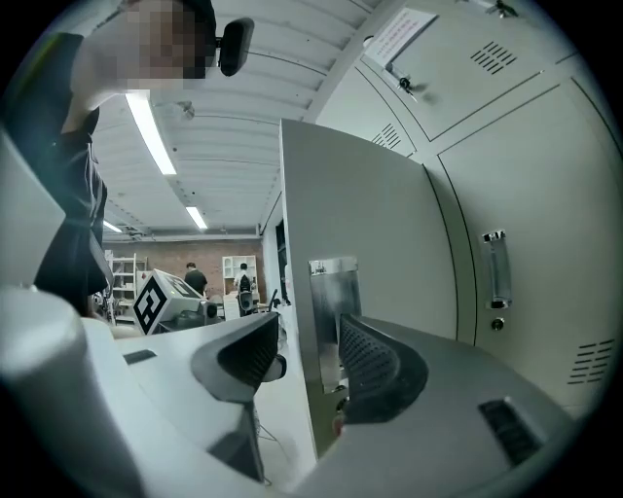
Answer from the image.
Need the farther of the spot at (184, 156) and the metal latch plate near (326, 310) from the camera.
the spot at (184, 156)
Do you think the spot at (368, 231) or the spot at (236, 224) is closer to the camera?
the spot at (368, 231)
Guess how far the spot at (271, 240) is from the lens. I need it in cm.
405.6 centimetres
